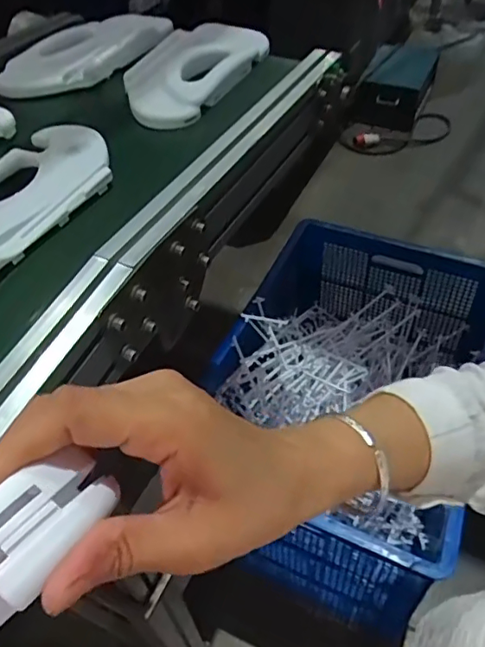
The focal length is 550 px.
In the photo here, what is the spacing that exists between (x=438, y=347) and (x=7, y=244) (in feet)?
4.322

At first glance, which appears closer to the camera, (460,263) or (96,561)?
(96,561)

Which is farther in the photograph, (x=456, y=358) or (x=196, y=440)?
(x=456, y=358)

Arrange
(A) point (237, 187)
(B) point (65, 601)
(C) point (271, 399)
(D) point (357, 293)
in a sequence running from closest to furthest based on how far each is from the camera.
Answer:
(B) point (65, 601) < (A) point (237, 187) < (C) point (271, 399) < (D) point (357, 293)

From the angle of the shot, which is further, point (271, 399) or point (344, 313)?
point (344, 313)

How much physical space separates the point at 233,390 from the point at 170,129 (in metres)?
0.638

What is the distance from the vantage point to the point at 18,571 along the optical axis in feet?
0.555

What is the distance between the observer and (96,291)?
0.439 metres

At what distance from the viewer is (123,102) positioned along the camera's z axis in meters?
0.688

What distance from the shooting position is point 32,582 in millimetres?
170

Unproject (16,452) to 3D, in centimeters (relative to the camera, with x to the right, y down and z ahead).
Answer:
(-7.3, 4.2, 18.1)

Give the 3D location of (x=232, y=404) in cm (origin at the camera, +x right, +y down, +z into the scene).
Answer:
(-2.2, 17.6, 119.5)

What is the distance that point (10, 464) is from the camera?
181 mm

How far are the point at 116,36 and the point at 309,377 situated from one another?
0.775m

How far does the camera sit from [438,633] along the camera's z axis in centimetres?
30.5

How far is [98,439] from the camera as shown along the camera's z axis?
0.188m

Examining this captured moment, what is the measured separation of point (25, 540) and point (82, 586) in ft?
0.075

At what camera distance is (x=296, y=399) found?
3.905ft

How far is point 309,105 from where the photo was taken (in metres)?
0.797

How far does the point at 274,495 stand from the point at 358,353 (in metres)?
1.162

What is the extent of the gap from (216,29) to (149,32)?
4.01 inches

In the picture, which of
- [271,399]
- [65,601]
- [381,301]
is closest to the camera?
[65,601]

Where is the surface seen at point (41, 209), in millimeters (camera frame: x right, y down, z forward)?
(-179, -102, 491)
